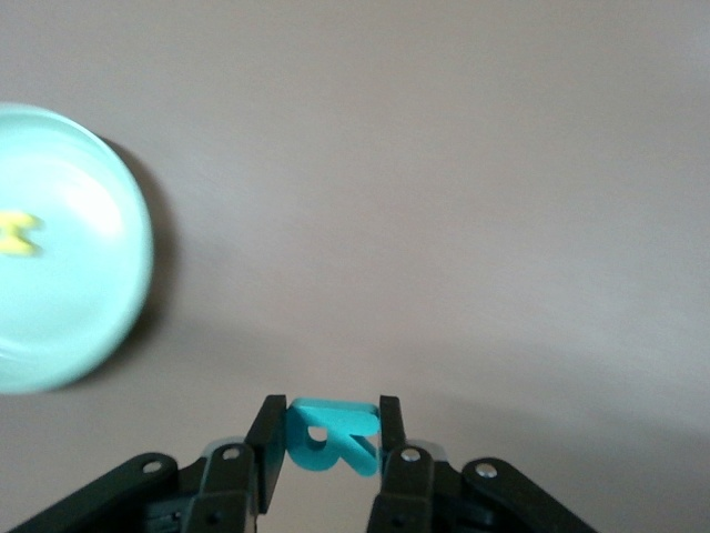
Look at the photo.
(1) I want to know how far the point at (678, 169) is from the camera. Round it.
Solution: That's 31 cm.
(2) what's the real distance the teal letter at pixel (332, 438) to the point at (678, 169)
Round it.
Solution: Approximately 32 cm.
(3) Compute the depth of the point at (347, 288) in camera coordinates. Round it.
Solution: I'd say 32 cm.
